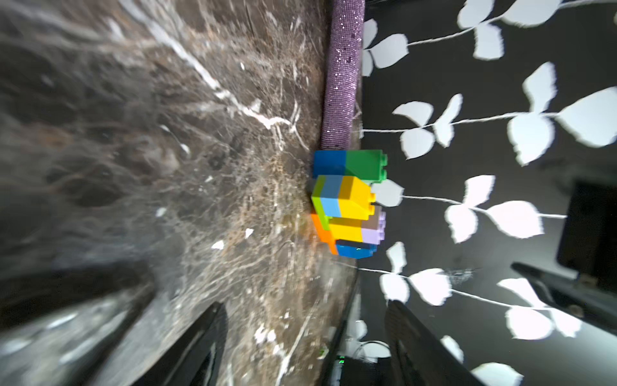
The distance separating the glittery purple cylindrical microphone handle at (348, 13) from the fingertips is 30.6 cm.
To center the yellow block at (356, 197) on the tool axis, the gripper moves 5.6 cm right and 2.3 cm down.
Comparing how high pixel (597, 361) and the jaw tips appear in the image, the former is lower.
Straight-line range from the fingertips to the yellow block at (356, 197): 14.8 cm.
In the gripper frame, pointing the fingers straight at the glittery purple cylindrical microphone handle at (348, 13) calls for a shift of 5.6 cm right and 14.6 cm up.
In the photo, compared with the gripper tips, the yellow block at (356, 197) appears higher.
